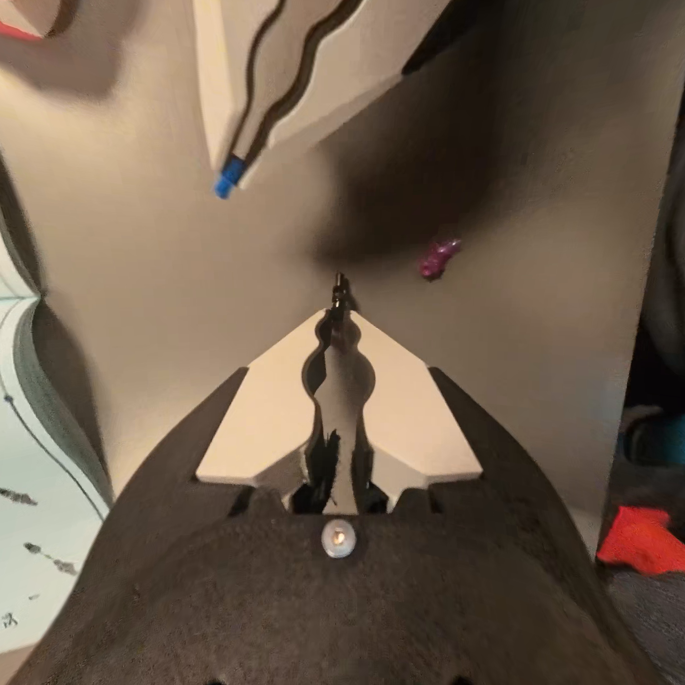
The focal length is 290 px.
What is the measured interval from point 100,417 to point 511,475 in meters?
0.183

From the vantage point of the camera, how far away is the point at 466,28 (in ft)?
0.267

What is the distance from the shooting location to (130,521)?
5.6 centimetres

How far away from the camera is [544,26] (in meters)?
0.150

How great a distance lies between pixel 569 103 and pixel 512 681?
0.243 meters

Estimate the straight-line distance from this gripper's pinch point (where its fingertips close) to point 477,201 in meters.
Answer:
0.102

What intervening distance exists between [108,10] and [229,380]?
0.157 m

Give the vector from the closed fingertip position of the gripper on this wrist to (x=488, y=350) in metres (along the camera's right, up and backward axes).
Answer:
(0.096, -0.020, -0.037)

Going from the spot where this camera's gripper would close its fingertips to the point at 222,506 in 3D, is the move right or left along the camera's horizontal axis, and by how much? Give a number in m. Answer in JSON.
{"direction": "left", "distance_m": 0.025}

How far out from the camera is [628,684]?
38 millimetres

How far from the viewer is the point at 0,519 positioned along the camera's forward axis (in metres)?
0.144

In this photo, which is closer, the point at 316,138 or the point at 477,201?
the point at 316,138

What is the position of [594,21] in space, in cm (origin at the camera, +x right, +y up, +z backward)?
(13.6, 17.3, -15.5)

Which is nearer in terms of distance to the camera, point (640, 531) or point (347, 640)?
point (347, 640)

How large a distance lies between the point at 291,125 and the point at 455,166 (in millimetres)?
107

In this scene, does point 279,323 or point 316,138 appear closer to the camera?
point 316,138

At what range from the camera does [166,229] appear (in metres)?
0.136

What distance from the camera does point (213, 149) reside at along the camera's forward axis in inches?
3.80

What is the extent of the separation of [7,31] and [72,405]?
5.96 inches

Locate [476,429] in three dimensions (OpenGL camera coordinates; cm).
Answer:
(3.5, -2.3, -7.5)

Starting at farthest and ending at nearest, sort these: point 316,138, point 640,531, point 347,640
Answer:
point 640,531 → point 316,138 → point 347,640

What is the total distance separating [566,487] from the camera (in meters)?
0.234

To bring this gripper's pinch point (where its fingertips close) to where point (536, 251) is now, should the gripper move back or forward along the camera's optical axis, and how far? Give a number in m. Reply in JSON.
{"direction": "forward", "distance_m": 0.027}

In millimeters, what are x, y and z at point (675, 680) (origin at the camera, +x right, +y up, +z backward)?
(175, -178, -151)

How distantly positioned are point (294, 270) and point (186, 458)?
108 millimetres

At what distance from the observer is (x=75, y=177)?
12.4 cm

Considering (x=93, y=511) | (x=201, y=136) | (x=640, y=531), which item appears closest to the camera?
(x=201, y=136)
